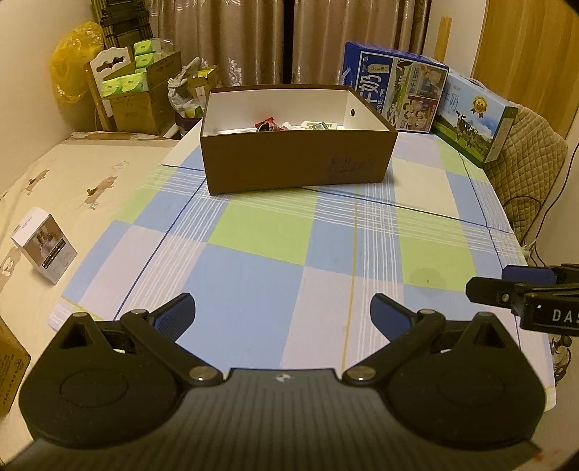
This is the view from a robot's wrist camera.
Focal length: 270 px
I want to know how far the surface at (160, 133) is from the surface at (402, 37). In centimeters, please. approximately 142 centimeters
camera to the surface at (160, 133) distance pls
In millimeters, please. approximately 1235 millimeters
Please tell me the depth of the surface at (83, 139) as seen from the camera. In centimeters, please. approximately 120 centimeters
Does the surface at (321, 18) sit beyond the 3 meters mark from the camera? nope
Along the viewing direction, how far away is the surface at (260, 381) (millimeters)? approximately 57 millimeters
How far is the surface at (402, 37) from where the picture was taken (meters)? approximately 1.11 meters
